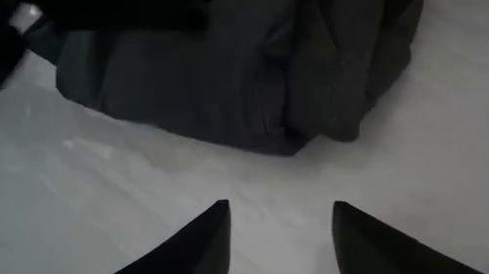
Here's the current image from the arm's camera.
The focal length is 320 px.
<question>Camera-to-shorts @ <260, 76> range? No need to be exact.</question>
<answer>18 cm</answer>
<question>Please give the horizontal and the vertical move that line up the jaws with the shorts @ <260, 76>. No need to be exact.</question>
<answer>Left: 1 cm, up: 3 cm</answer>
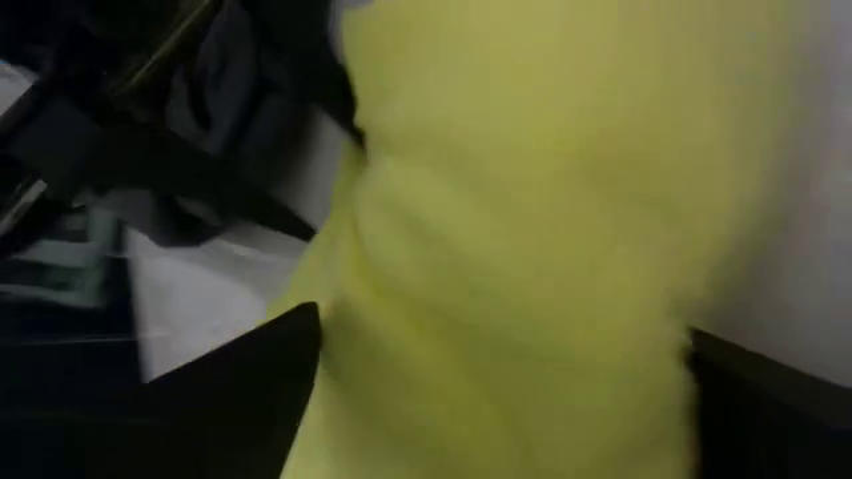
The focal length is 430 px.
<question>Camera-to-yellow cloth @ <534, 253> range? No need to be exact.</question>
<answer>10 cm</answer>
<question>Please give the horizontal and the vertical move that line up the jaws with the yellow cloth @ <534, 253>. No need to be exact.</question>
<answer>Right: 1 cm, up: 2 cm</answer>
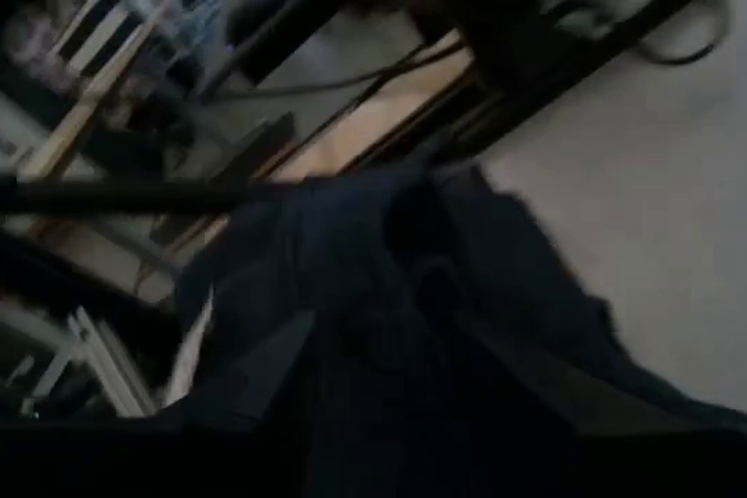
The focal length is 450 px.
<question>Camera-to-dark grey shorts @ <379, 298> range? No need to be exact.</question>
<answer>11 cm</answer>
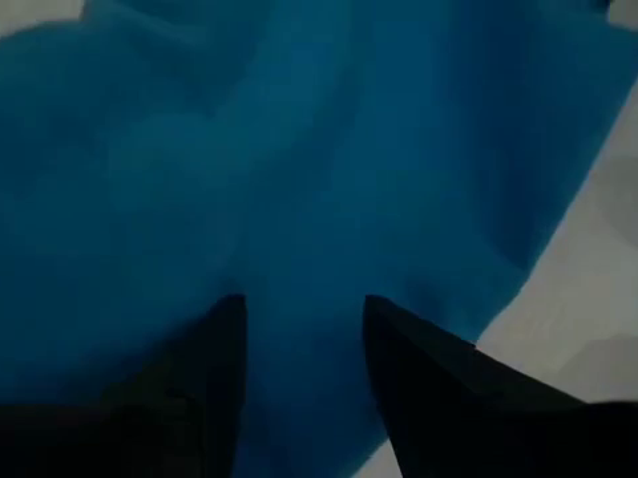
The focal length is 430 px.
<question>Camera-to-cloth @ <242, 158> range? No need to be exact.</question>
<answer>12 cm</answer>
